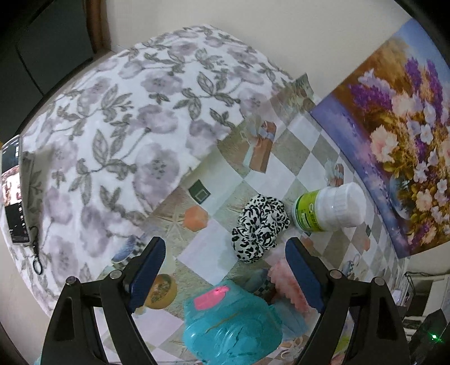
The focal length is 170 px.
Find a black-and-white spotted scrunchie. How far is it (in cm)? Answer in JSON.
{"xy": [260, 225], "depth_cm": 19.0}
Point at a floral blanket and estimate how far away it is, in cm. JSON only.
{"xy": [112, 126], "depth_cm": 20.1}
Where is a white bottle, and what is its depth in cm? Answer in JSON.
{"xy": [329, 209], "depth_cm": 17.1}
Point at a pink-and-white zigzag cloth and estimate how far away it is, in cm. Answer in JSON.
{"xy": [284, 283], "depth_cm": 18.6}
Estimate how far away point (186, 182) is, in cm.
19.8
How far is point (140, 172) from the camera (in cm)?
20.1
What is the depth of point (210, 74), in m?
0.262
